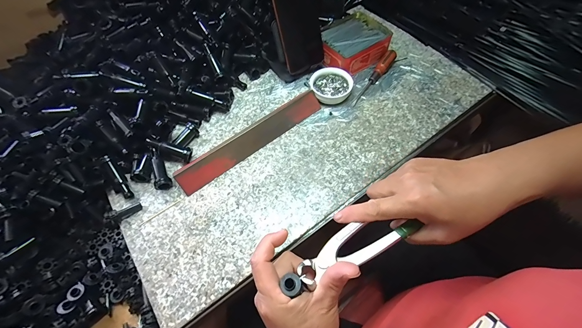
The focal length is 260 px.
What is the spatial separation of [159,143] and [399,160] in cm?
36.8

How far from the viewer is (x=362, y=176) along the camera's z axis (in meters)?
0.39

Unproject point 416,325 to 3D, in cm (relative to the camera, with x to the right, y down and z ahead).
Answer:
(13.4, 17.2, 28.0)

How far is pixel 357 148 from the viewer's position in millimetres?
421

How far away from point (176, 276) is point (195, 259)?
0.03 meters

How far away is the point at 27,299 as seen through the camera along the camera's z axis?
31.8 centimetres

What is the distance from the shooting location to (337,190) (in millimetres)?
382

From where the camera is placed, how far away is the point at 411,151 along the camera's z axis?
16.33 inches

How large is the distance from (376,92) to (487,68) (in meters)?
0.23

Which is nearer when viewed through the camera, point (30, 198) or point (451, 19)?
point (30, 198)

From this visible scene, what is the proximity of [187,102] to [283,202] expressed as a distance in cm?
23.8

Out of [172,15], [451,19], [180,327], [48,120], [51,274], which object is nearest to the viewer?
[180,327]

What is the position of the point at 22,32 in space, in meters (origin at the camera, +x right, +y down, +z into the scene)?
(-0.515, -0.253, 0.504)

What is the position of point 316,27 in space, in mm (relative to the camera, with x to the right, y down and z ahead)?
(47, -244, 472)

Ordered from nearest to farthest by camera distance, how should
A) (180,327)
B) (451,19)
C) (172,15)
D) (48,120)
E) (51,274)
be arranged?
(180,327) → (51,274) → (48,120) → (172,15) → (451,19)

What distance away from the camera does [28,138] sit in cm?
37.0

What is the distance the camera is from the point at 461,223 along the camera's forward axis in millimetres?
232

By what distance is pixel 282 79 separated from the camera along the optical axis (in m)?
0.50

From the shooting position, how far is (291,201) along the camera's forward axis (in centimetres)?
37.5

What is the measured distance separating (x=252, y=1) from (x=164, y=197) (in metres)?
0.43

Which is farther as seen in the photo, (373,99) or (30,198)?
(373,99)

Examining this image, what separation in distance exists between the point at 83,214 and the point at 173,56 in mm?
298

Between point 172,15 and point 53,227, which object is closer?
point 53,227
